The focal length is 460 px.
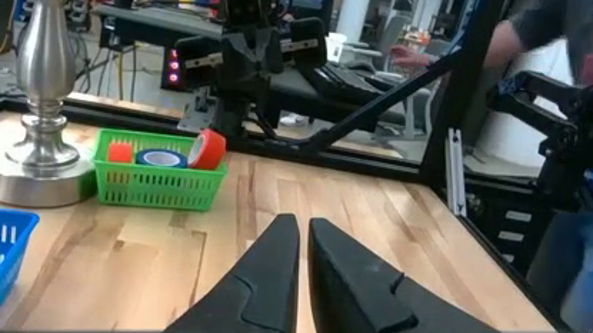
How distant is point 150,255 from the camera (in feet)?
1.463

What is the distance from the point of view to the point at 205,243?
0.488 meters

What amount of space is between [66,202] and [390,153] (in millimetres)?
637

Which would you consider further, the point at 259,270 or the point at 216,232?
the point at 216,232

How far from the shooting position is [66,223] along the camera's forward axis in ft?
1.518

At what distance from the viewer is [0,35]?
11.580ft

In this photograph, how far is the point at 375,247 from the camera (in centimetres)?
59.5

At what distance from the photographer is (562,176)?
935 mm

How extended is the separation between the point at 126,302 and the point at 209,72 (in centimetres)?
32.7

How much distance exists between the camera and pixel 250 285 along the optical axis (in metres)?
0.072

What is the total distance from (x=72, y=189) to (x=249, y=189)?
24.9 centimetres

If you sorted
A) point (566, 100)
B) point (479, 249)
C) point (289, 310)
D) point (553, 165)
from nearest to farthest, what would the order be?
point (289, 310) < point (479, 249) < point (566, 100) < point (553, 165)

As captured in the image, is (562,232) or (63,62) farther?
(562,232)

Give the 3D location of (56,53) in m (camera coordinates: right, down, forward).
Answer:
(-0.248, -0.117, 0.456)

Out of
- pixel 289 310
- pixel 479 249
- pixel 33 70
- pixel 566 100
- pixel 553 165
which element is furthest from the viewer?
pixel 553 165

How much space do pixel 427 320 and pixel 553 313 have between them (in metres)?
0.571

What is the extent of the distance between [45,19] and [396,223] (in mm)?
523

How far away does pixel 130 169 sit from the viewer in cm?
49.9

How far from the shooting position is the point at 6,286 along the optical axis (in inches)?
13.12

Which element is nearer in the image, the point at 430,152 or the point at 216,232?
the point at 216,232

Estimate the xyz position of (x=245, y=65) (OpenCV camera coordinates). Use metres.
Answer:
(-0.062, -0.120, 0.543)

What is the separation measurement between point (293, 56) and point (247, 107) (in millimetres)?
198

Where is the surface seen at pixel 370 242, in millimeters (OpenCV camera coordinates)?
(94, 97, 606)
